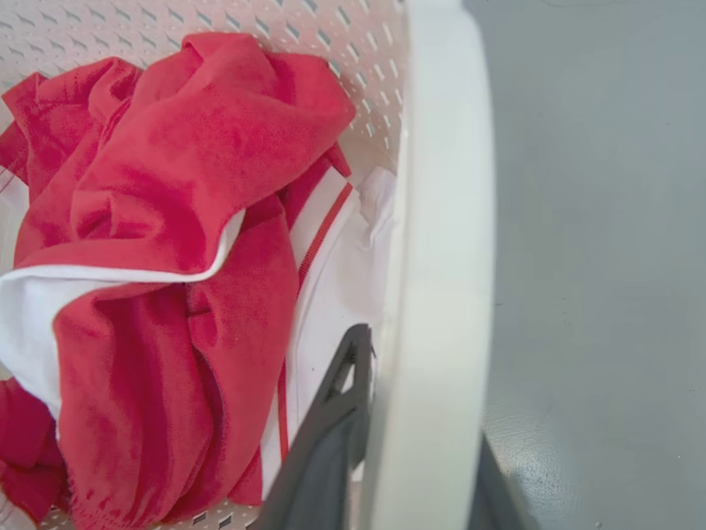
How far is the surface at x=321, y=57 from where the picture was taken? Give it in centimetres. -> 14.3 centimetres.
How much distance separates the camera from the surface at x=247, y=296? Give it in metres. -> 0.140 metres.
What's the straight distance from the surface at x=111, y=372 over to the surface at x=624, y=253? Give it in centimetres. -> 19.0 centimetres.
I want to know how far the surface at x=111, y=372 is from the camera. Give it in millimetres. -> 131 millimetres.
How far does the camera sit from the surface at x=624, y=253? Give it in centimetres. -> 17.0 centimetres.
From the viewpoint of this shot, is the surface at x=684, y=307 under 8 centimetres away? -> Nope.
